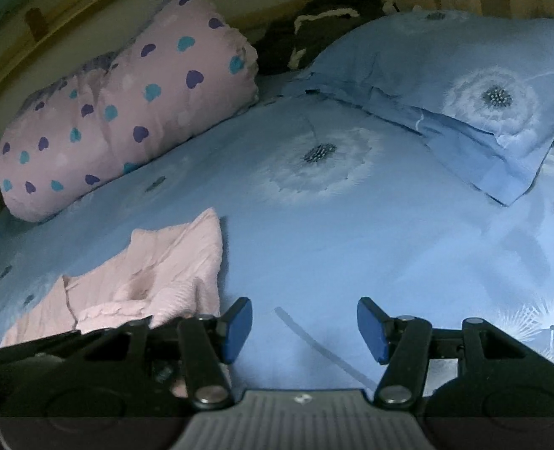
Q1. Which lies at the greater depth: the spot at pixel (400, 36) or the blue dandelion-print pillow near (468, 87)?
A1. The spot at pixel (400, 36), it's more distant.

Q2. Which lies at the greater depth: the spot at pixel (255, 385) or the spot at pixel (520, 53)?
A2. The spot at pixel (520, 53), it's more distant.

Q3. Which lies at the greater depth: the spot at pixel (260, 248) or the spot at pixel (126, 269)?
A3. The spot at pixel (126, 269), it's more distant.

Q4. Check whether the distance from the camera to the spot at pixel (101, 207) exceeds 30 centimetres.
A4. Yes

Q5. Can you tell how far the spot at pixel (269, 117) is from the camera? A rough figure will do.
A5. Maybe 65 centimetres.

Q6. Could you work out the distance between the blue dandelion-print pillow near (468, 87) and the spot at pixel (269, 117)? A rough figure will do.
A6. Somewhere around 44 centimetres.

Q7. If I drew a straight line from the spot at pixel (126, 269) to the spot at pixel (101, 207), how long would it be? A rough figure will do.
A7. Around 37 centimetres, point to point.

